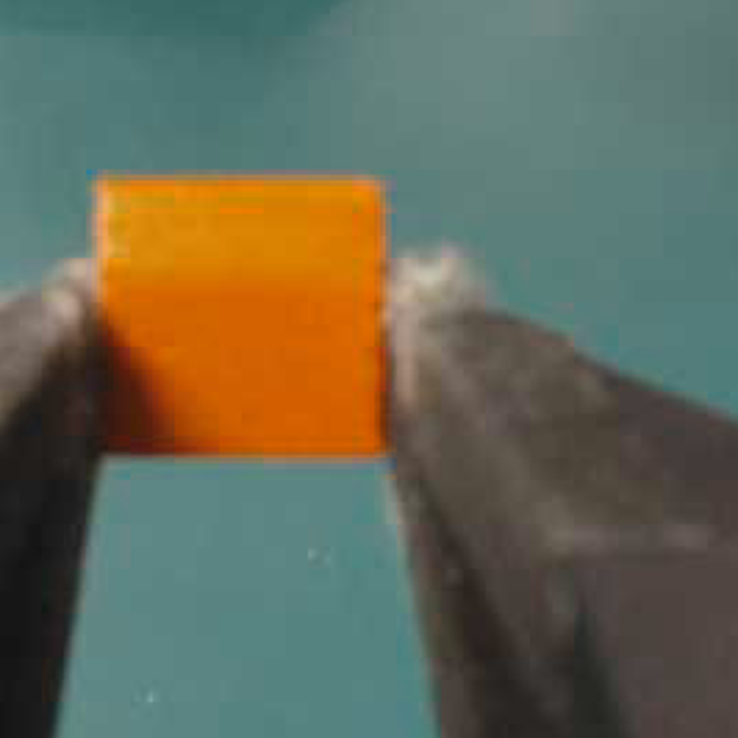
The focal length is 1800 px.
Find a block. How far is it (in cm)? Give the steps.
Position in the image: (239, 312)
Edges: (239, 178), (239, 456)
Size in the image = 456 - 178 = 278 px
True size ≈ 2.4 cm
Depth = focal length * true size / size in the image = 1800 * 2.4 / 278 = 15.5 cm
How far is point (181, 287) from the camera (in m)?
0.151
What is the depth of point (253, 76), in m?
0.344
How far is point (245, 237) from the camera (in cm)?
15.1
